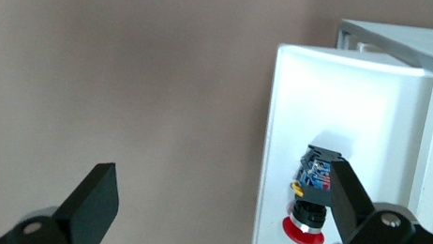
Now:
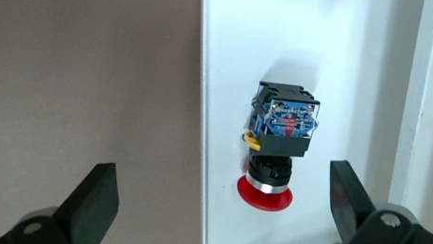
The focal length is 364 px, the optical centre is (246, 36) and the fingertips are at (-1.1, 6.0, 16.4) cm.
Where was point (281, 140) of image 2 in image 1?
[319, 192]
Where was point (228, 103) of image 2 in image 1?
[283, 158]
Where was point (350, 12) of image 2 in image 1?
[383, 101]
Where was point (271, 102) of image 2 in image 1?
[314, 161]
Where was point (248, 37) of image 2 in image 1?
[303, 111]
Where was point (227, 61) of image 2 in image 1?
[286, 126]
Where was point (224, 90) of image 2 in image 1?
[282, 147]
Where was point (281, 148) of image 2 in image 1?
[318, 198]
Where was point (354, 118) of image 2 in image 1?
[383, 186]
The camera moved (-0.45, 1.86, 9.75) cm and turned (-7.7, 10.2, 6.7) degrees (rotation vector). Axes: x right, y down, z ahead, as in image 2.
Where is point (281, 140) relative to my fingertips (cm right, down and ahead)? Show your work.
Same point in image 1: (319, 192)
Lens distortion: small
Corrected for the turn = (319, 192) rotated by (7.7, -10.2, -6.7) degrees = (265, 129)
Shift in x = 265 - 281 = -16 px
Pixels from centre = 265 - 246 = 19 px
Depth = (focal length * move right - pixels from centre * move ahead) / shift = (364 * (-0.45) - 19 * 9.75) / (-16) = (-163.8 - 185.25) / (-16) = -349.05 / (-16) = 21.8 cm
Right of the camera = (x - centre x) * depth / focal length = (281 - 246) * 21.8 / 364 = 2.1 cm
Down from the camera = (y - centre y) * depth / focal length = (140 - 36) * 21.8 / 364 = 6.2 cm
Offset = (right, down, depth) - fingertips = (2.1, 6.2, 21.8) - (-1.1, 6.0, 16.4) = (3.2, 0.2, 5.4) cm
Would closing now pinch that exact spot? no
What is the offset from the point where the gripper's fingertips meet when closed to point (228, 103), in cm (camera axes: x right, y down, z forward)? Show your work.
Same point in image 1: (283, 158)
Lens distortion: small
Corrected for the turn = (283, 158) rotated by (7.7, -10.2, -6.7) degrees = (229, 104)
Shift in x = 229 - 228 = 1 px, too small to triangulate
Depth by eye ~ 23.9 cm
Right of the camera = (x - centre x) * depth / focal length = (228 - 246) * 23.9 / 364 = -1.2 cm
Down from the camera = (y - centre y) * depth / focal length = (103 - 36) * 23.9 / 364 = 4.4 cm
Offset = (right, down, depth) - fingertips = (-1.2, 4.4, 23.9) - (-1.1, 6.0, 16.4) = (-0.1, -1.6, 7.5) cm
Would closing now pinch that exact spot? no
